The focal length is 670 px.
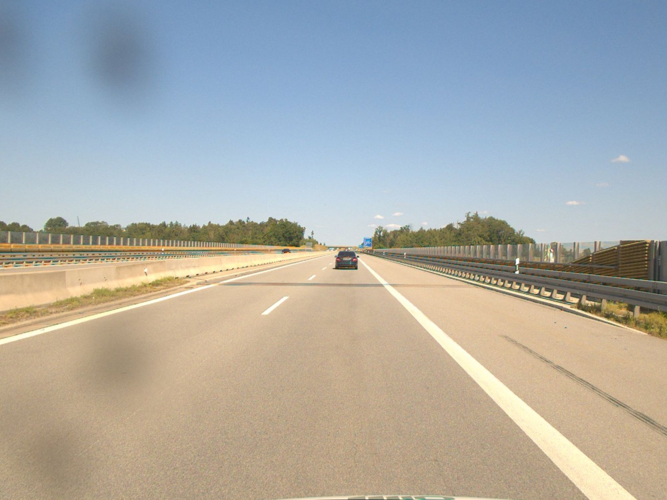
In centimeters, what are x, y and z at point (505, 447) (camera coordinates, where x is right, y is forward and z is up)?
(137, 532, -150)

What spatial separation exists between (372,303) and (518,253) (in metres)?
14.1

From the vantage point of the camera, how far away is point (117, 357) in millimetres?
9646

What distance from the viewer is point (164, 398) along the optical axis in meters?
6.95

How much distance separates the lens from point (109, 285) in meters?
21.4

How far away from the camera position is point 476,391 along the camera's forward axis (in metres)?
7.31

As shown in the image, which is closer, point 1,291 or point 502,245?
point 1,291

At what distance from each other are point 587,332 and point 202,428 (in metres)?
9.09

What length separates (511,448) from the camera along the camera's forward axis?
17.3 feet

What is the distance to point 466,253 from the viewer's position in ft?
147

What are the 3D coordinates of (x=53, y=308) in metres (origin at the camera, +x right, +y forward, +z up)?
(-6.77, 16.65, -1.34)

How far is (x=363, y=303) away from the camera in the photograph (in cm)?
1910

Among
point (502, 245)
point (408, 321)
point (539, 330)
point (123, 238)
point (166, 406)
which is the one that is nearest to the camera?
point (166, 406)

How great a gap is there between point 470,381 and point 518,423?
1.89 m

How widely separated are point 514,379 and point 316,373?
7.97ft

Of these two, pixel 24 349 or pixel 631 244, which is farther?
pixel 631 244

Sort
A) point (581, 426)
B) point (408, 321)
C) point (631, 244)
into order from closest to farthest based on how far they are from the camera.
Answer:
point (581, 426)
point (408, 321)
point (631, 244)

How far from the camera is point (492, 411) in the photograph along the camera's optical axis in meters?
6.44

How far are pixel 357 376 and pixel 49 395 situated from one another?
3381 mm

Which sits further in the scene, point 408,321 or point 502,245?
point 502,245

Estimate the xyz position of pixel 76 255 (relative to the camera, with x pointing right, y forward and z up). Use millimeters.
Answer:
(-20954, 56142, -427)

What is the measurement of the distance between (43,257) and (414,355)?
1678 inches

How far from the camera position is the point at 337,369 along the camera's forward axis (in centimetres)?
868
